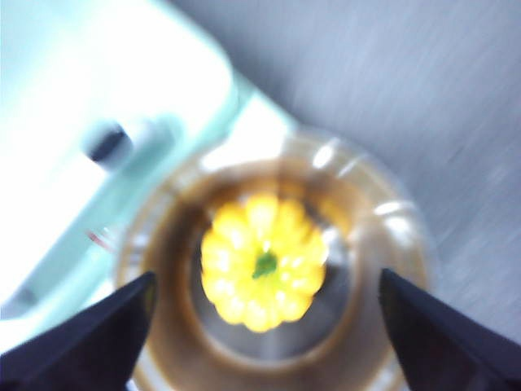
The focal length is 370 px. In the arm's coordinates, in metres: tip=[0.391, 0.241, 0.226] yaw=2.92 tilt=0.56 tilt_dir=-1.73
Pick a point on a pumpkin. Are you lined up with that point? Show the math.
Pumpkin: at (262, 270)
Going straight down, the gripper lands at: (272, 275)
Error right in the image ≈ -0.006 m
Error up in the image ≈ 0.003 m
Image right, in the arm's axes = (cos(yaw), sin(yaw)) = (cos(2.92), sin(2.92)) = (-0.976, 0.220)
Image up, in the arm's axes = (-sin(yaw), cos(yaw)) = (-0.220, -0.976)
Move = error right · image right + error up · image up = -0.006 · (-0.976, 0.220) + 0.003 · (-0.220, -0.976) = (0.005, -0.004) m
Goal = tip + move = (0.391, 0.241) + (0.005, -0.004) = (0.396, 0.237) m
Length of the move = √(0.005² + (-0.004)²) = 0.006 m
Lined up (within 0.02 m)? 0.006 < 0.02, so yes
